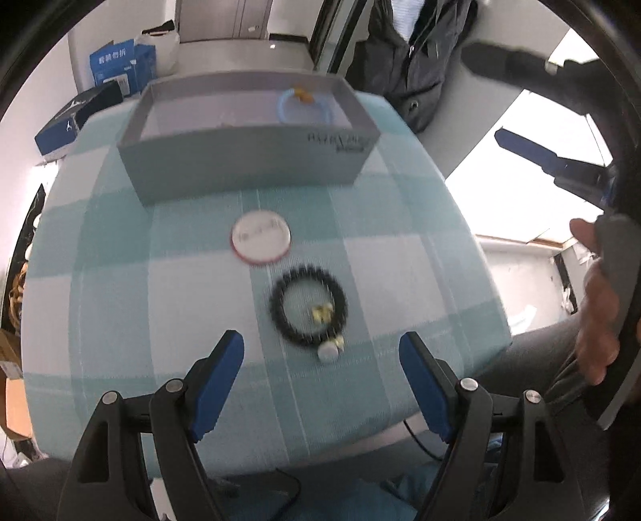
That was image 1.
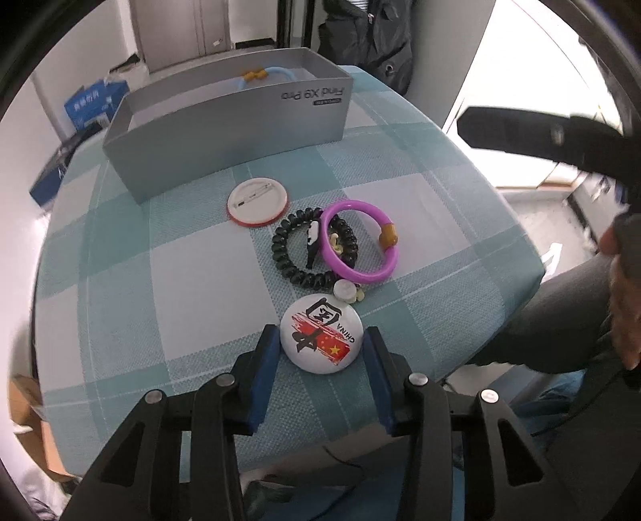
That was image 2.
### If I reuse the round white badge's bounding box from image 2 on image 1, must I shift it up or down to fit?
up

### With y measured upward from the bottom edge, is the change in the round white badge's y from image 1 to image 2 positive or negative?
negative

